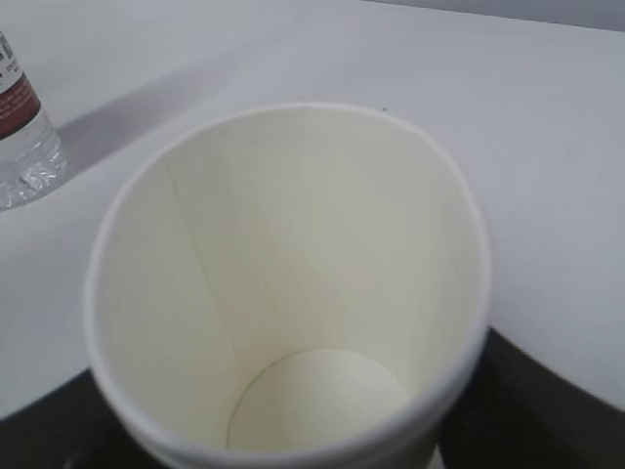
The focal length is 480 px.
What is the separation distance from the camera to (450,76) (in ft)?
1.00

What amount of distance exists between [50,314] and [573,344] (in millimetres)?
191

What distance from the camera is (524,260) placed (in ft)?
0.59

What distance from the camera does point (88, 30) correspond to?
0.49 metres

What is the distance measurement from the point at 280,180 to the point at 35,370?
0.12 meters

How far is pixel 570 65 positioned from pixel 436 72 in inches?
3.10

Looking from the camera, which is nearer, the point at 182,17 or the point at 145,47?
the point at 145,47

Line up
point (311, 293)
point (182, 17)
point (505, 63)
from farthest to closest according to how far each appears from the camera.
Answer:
point (182, 17)
point (505, 63)
point (311, 293)

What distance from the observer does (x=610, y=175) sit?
0.688ft

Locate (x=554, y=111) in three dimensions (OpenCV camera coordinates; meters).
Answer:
(0.127, -0.055, 0.255)

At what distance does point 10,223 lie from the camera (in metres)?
0.25

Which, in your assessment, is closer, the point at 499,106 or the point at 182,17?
the point at 499,106

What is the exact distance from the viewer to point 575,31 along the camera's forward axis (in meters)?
0.33

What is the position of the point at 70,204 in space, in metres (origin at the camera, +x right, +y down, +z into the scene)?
(-0.127, -0.006, 0.251)

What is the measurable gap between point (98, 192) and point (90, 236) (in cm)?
3.7

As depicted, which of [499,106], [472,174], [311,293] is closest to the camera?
[311,293]

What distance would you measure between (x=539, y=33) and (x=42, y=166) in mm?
328

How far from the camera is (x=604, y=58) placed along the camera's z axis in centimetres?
29.5

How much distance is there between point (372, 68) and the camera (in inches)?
12.95

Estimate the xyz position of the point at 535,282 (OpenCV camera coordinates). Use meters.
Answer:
(0.078, 0.023, 0.171)

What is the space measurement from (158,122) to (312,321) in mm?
210

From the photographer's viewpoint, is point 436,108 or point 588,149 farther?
point 436,108

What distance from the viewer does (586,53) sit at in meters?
0.30
